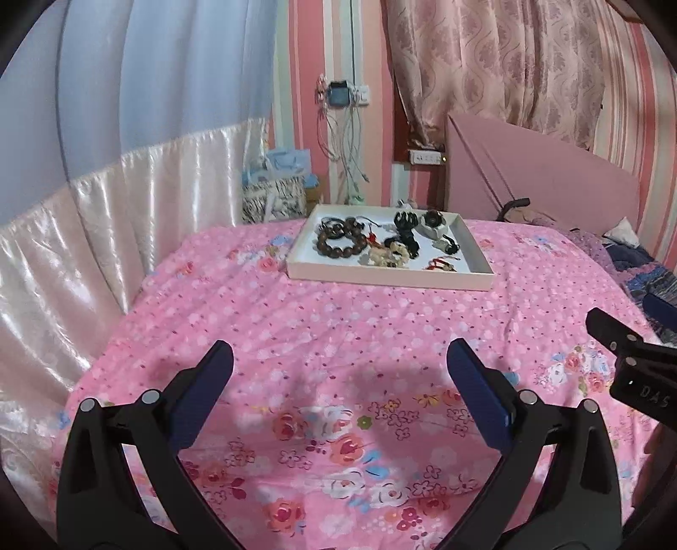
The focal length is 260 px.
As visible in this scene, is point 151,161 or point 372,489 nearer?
point 372,489

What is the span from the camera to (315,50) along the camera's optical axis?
32.30 inches

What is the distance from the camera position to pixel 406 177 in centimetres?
115.4

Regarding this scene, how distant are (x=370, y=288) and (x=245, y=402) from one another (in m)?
0.239

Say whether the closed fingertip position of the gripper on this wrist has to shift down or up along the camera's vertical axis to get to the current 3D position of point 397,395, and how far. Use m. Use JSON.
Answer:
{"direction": "down", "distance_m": 0.094}

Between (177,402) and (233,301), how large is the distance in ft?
1.024

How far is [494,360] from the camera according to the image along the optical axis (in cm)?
26.3

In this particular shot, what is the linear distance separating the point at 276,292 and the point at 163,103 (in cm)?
44.7

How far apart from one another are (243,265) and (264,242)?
0.288ft

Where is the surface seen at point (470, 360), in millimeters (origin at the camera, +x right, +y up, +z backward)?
(51, -35, -87)

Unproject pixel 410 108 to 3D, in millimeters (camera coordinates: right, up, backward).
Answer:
(308, 684, -935)

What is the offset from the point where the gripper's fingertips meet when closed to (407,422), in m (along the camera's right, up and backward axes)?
(0.067, -0.112, -0.085)

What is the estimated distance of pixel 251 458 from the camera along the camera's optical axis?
7.27 inches

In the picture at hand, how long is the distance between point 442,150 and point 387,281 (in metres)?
0.951

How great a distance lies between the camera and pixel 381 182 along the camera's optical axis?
1.168 meters

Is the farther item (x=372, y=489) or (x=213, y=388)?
(x=372, y=489)

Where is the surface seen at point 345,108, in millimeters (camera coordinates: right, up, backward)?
(33, 692, -978)

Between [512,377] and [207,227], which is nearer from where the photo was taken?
[512,377]

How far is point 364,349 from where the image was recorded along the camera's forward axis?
0.972 ft

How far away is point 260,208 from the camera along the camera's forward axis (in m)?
0.777

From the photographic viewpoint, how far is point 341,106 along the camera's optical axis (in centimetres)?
97.4

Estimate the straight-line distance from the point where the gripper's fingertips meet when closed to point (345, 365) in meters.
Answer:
0.165

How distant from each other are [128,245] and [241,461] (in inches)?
15.35

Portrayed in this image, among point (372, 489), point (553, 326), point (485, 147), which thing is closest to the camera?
point (372, 489)

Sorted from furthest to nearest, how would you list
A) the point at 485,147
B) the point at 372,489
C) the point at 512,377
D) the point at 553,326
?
the point at 485,147 → the point at 553,326 → the point at 512,377 → the point at 372,489

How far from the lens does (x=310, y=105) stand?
3.183ft

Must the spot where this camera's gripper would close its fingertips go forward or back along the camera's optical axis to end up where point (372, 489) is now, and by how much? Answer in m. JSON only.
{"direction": "forward", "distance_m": 0.030}
